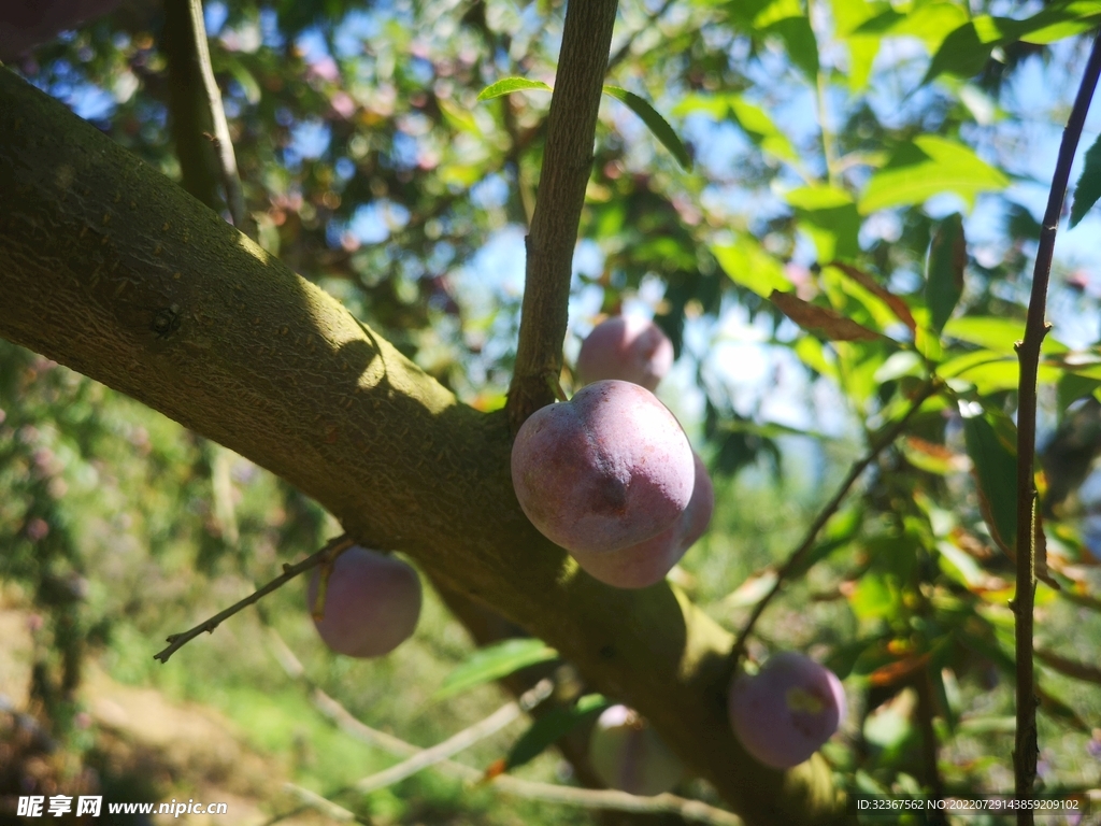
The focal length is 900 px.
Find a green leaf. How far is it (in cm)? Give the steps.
Pixel: (929, 174)
Edges: (864, 188), (1002, 172)
Apparent size = √((1002 − 864)² + (188 − 172)²) = 139 px
Real size ≈ 6.0 cm
Depth = focal length × real size / apparent size = 900 × 6.0 / 139 = 38.8 cm
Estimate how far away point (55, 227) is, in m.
0.222
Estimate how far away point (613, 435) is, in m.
0.253
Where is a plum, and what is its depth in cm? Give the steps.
Pixel: (602, 468)
Edges: (514, 486), (690, 451)
Apparent size = √((690 − 514)² + (486 − 451)²) = 179 px
Real size ≈ 5.0 cm
Depth = focal length × real size / apparent size = 900 × 5.0 / 179 = 25.1 cm
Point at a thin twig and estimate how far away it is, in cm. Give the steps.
Pixel: (831, 511)
Edges: (730, 654), (932, 379)
Apparent size = √((932 − 730)² + (654 − 379)²) = 341 px
Real size ≈ 12.4 cm
Depth = focal length × real size / apparent size = 900 × 12.4 / 341 = 32.7 cm
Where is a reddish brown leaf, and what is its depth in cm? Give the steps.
Pixel: (821, 319)
Edges: (769, 297), (887, 339)
Apparent size = √((887 − 769)² + (339 − 297)²) = 125 px
Real size ≈ 4.3 cm
Depth = focal length × real size / apparent size = 900 × 4.3 / 125 = 31.0 cm
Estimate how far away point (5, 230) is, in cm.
21.8
